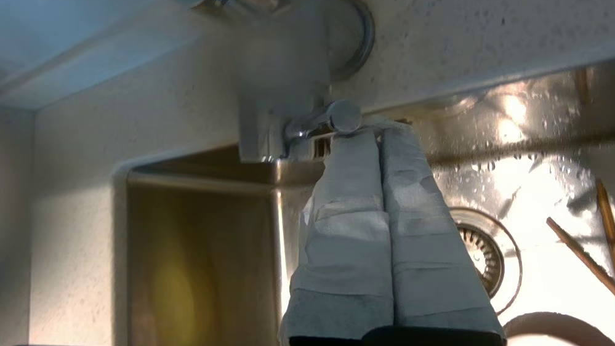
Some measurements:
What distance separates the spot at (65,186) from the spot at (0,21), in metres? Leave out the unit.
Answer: 0.178
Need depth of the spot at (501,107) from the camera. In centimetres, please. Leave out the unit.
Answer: 37.4
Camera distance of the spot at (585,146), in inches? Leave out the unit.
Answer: 13.2
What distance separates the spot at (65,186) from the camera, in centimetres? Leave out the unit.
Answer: 43.5
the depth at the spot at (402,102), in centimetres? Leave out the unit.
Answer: 22.6
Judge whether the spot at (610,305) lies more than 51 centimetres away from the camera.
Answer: No.
